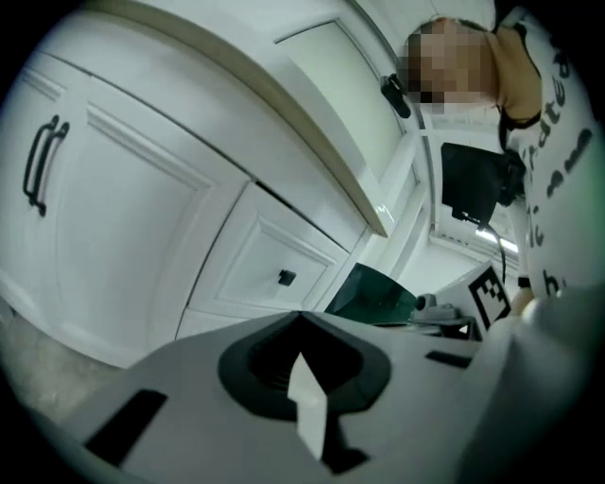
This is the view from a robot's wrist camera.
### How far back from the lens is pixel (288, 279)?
0.26 metres

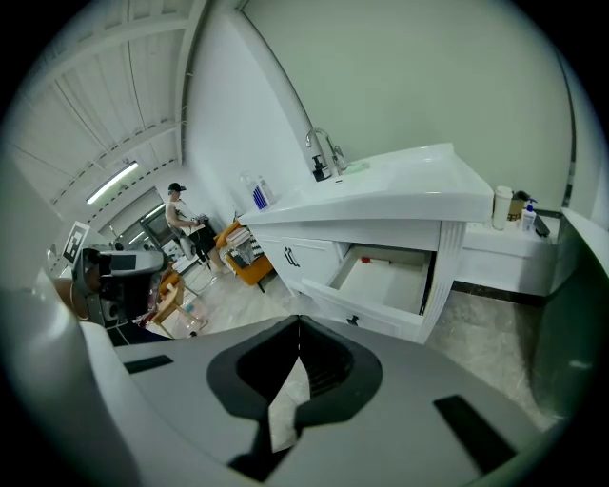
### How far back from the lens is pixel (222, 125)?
1.09 metres

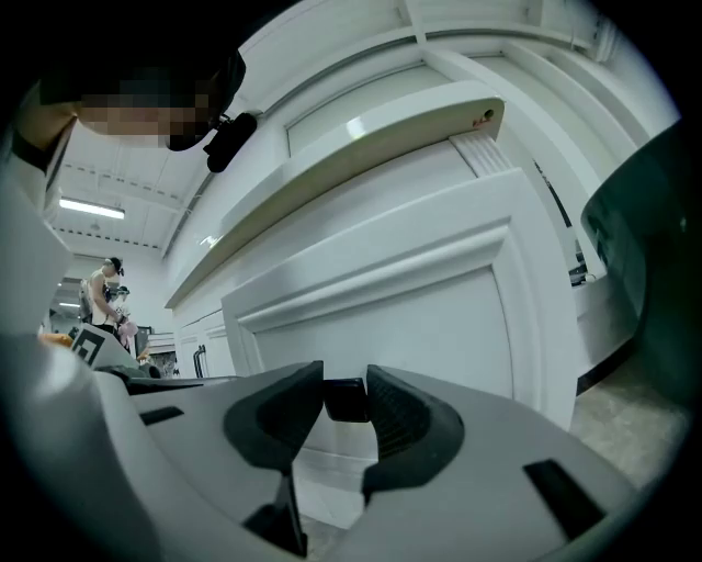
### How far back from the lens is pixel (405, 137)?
0.14 metres

